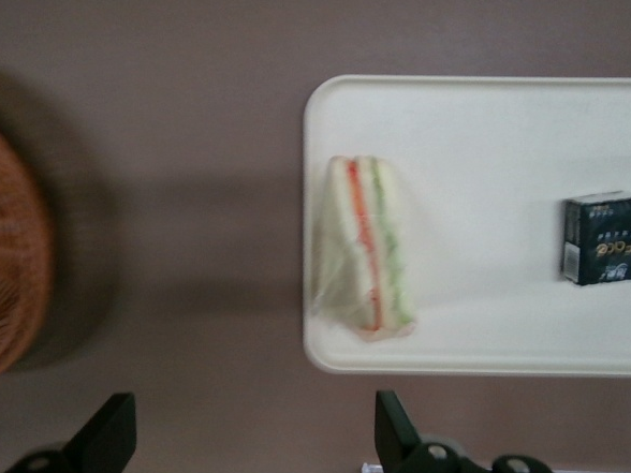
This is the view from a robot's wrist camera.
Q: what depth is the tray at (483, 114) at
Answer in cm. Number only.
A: 34.2
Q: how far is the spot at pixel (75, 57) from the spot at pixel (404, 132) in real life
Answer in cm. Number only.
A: 27.8
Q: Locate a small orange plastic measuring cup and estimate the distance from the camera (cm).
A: No small orange plastic measuring cup visible.
